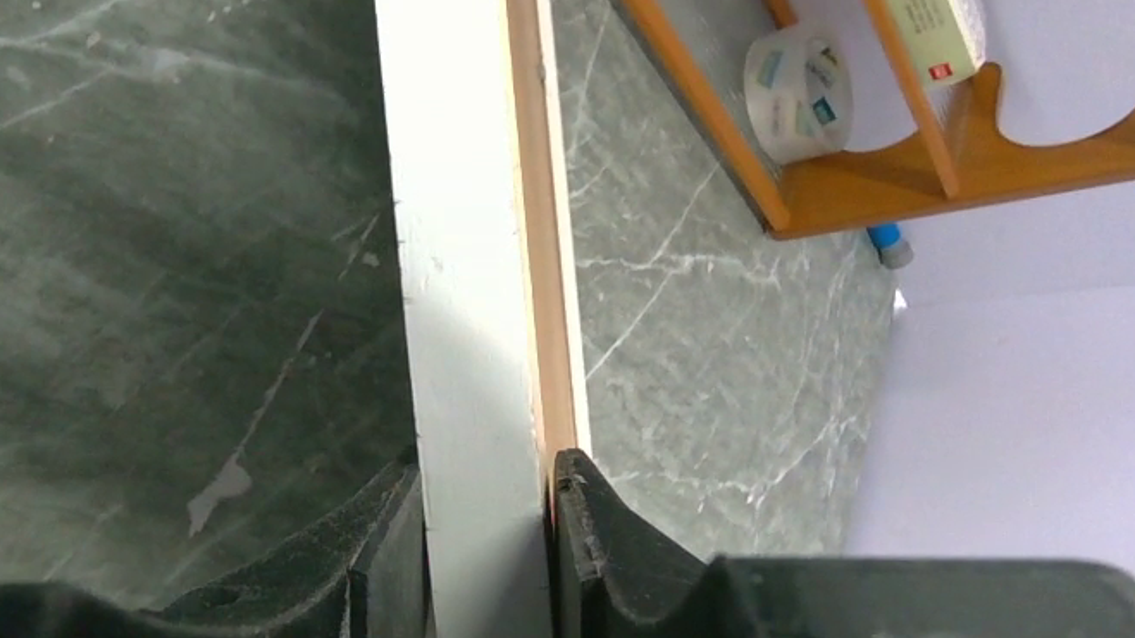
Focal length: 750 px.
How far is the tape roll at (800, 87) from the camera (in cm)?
60.7
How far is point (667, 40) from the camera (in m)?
0.530
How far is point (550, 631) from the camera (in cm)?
12.1
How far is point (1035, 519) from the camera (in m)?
0.706
